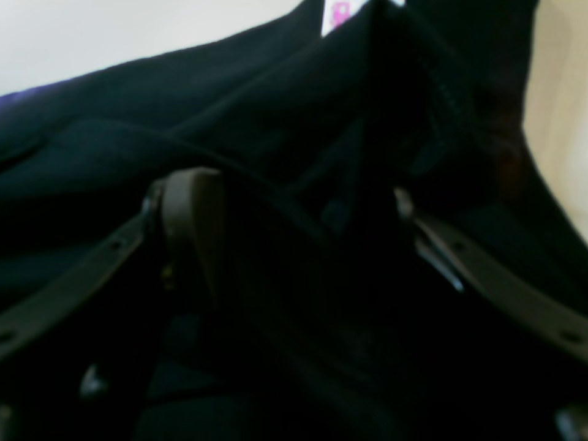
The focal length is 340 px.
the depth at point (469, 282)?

6.8 cm

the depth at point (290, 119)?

11.6 cm

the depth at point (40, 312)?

5.9 cm

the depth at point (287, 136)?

11.6 cm

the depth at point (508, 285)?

6.6 cm

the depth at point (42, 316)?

5.8 cm

